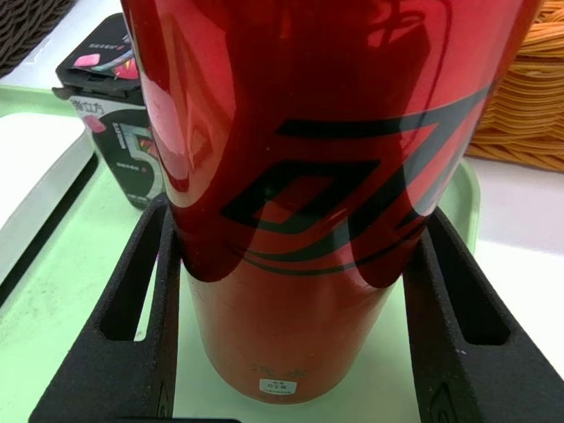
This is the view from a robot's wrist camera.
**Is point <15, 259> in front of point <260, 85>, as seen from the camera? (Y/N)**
N

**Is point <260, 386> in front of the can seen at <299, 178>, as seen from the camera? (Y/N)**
N

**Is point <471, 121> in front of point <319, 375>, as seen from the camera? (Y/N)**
Y

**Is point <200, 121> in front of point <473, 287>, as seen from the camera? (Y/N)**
Y

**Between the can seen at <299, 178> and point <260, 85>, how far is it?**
1.8 cm

